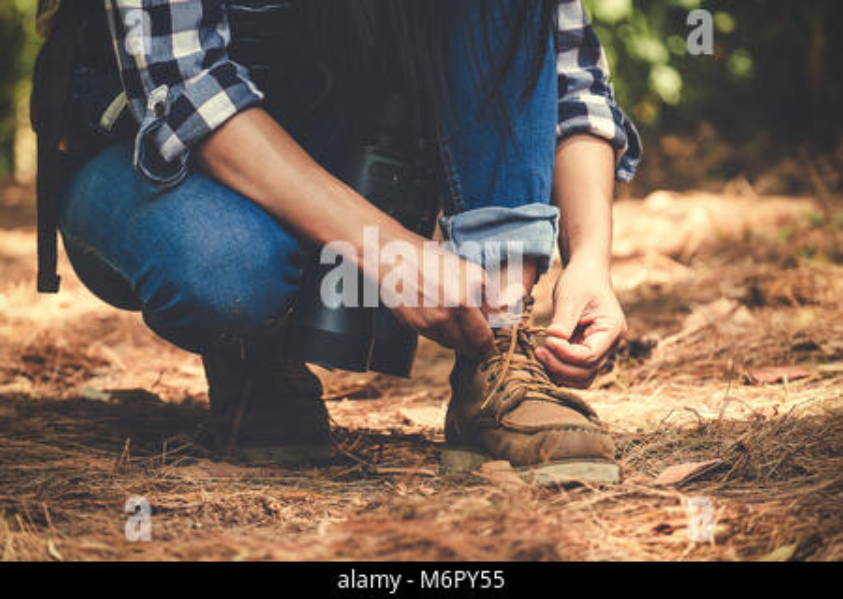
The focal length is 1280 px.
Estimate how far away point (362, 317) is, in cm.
152.6
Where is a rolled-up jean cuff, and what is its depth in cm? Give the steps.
Location: (504, 234)
Edges: (444, 234), (557, 231)
Apparent span = √((557 − 444)² + (234 − 231)²) = 113 px
True span ≈ 12.8 cm
Depth = focal length × true span / apparent span = 1280 × 12.8 / 113 = 145.0 cm
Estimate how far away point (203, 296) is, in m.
1.444
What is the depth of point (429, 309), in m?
1.368
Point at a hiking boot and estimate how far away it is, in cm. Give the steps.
Location: (523, 416)
Edges: (456, 362), (615, 482)
Apparent span = √((615 − 456)² + (482 − 362)²) = 199 px
True span ≈ 22.1 cm
Depth = focal length × true span / apparent span = 1280 × 22.1 / 199 = 142.2 cm
